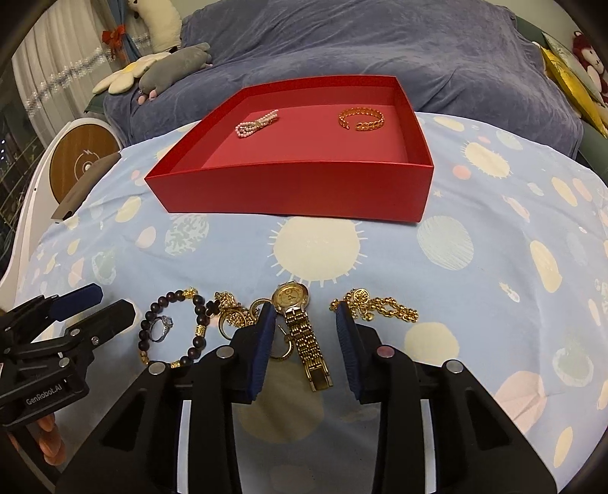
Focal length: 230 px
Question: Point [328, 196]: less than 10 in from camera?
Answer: Yes.

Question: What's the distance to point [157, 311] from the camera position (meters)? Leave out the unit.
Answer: 0.149

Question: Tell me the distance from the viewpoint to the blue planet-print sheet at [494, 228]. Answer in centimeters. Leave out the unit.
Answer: 14.5

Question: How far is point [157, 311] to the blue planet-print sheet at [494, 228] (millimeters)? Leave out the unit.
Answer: 276

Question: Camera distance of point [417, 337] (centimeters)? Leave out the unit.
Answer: 11.6

